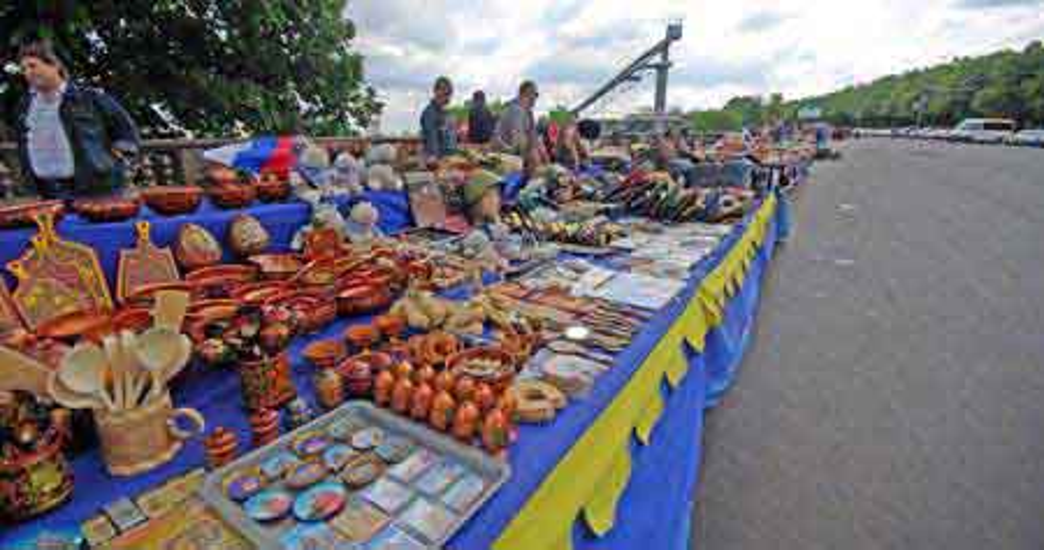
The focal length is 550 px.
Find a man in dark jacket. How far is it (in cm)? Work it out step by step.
Location: (70, 131)
Endpoints: (26, 45), (103, 193)
Apparent span = √((103 - 26)² + (193 - 45)²) = 167 px
True span ≈ 80.0 cm
Depth = focal length × true span / apparent span = 550 × 80.0 / 167 = 263.5 cm
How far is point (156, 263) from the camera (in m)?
2.073
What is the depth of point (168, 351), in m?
1.368
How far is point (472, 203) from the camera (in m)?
3.793
